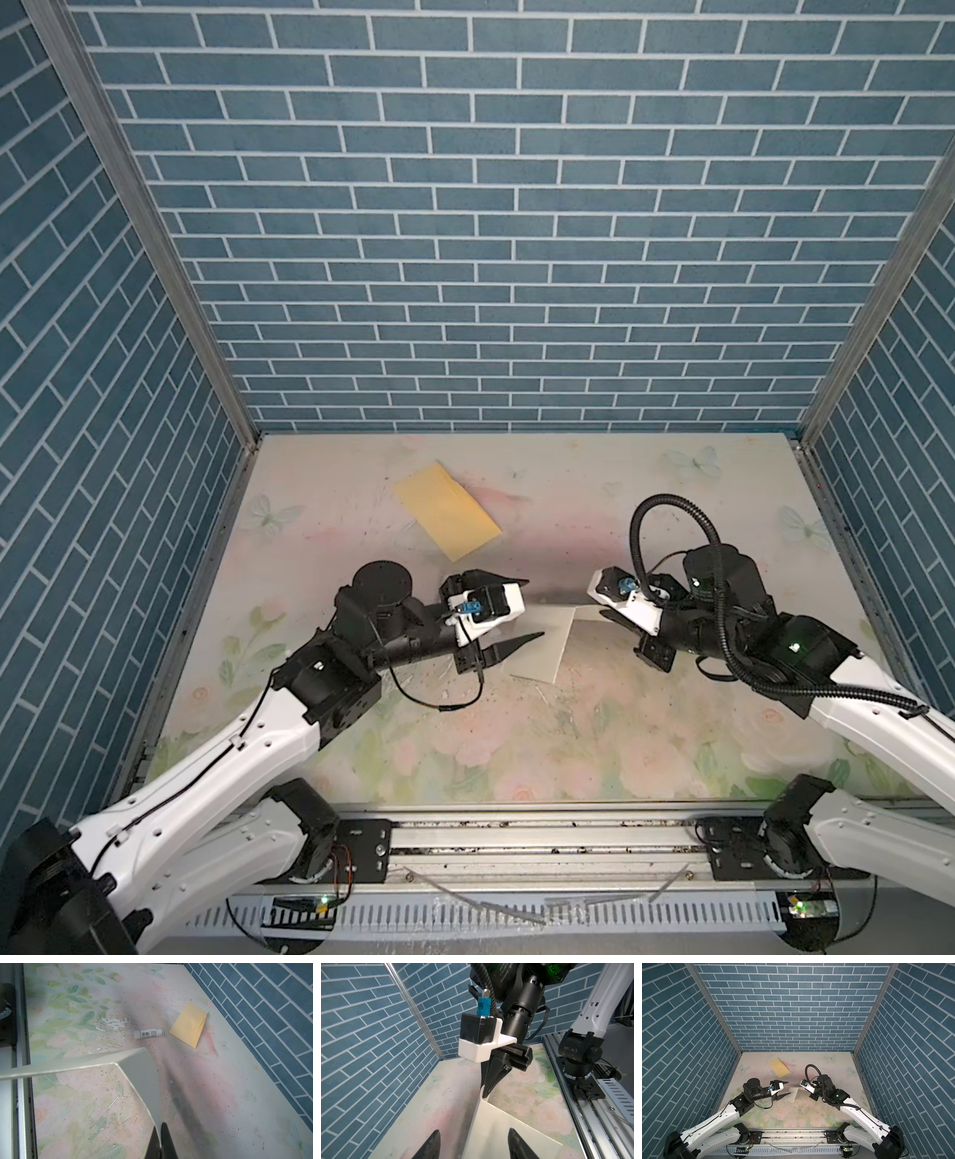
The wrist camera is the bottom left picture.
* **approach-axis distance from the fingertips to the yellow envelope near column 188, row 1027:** 39.6 cm
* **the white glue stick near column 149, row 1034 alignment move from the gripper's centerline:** Left: 2.8 cm, up: 1.3 cm
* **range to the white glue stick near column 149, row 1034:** 35.1 cm
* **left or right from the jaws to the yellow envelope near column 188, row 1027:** Right
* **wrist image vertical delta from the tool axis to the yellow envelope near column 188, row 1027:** Up: 1.8 cm
